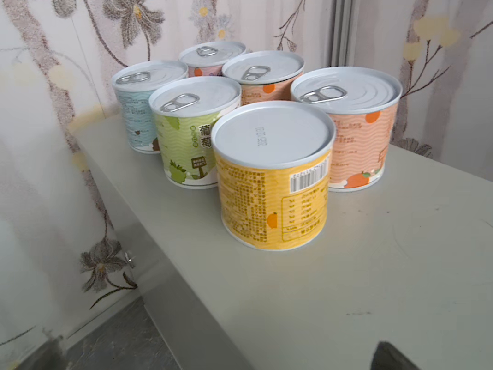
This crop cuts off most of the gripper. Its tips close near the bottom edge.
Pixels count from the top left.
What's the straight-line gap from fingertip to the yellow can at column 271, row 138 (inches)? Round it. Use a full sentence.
The yellow can at column 271, row 138 lies roughly 5 inches from the fingertips.

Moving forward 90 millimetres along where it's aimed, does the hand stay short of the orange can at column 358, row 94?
yes

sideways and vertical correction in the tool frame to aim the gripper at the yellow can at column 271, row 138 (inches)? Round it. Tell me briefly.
You'd move 1 inch right and 1 inch up.

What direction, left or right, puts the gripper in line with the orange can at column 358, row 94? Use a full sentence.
The side of the gripper that the orange can at column 358, row 94 is on is the right.

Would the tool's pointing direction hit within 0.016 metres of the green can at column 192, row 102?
no

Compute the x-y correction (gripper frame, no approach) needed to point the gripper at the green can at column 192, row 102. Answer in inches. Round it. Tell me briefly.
Shift 1 inch to the left and 1 inch up.

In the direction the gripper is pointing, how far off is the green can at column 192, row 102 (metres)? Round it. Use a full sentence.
The approach depth from the fingertips to the green can at column 192, row 102 is about 0.18 metres.

